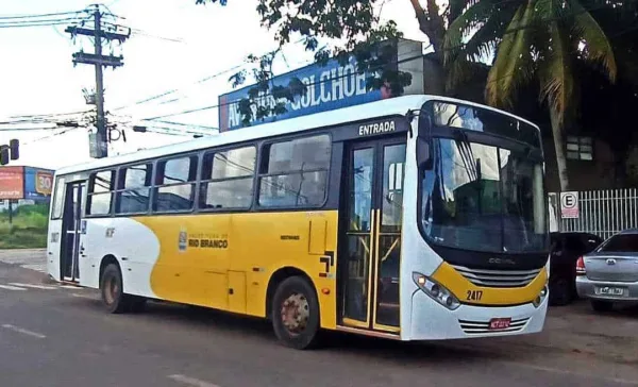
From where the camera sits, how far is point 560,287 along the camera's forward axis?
51.5 feet

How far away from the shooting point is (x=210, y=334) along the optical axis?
39.6 ft

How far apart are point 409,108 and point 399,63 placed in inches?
412

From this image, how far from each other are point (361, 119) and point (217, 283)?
12.2ft

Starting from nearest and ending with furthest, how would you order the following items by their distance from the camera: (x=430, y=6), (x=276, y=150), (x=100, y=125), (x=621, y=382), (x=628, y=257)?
(x=621, y=382) → (x=276, y=150) → (x=628, y=257) → (x=430, y=6) → (x=100, y=125)

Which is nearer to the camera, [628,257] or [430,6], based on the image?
[628,257]

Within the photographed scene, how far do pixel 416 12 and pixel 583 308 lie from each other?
8.27 metres

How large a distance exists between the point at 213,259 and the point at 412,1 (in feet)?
32.3

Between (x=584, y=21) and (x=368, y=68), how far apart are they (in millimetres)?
5487

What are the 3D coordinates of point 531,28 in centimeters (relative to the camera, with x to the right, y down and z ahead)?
(435, -339, 1623)

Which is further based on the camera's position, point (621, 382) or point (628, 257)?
point (628, 257)

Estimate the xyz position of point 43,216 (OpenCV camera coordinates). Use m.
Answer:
(-21.77, 1.80, 62.47)

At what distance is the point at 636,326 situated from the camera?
12.6m

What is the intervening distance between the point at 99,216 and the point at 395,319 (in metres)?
8.52

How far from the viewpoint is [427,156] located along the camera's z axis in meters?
8.74

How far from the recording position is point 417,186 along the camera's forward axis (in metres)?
8.91

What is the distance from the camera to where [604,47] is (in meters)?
15.6

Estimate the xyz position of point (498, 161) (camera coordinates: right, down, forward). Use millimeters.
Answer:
(2162, -391, 9555)

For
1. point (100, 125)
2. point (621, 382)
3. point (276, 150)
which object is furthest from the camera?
point (100, 125)

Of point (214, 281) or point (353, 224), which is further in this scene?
point (214, 281)

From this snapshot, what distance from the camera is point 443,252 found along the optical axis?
29.0 ft

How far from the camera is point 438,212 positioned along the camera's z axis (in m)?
8.93

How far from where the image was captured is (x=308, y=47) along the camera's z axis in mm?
19375
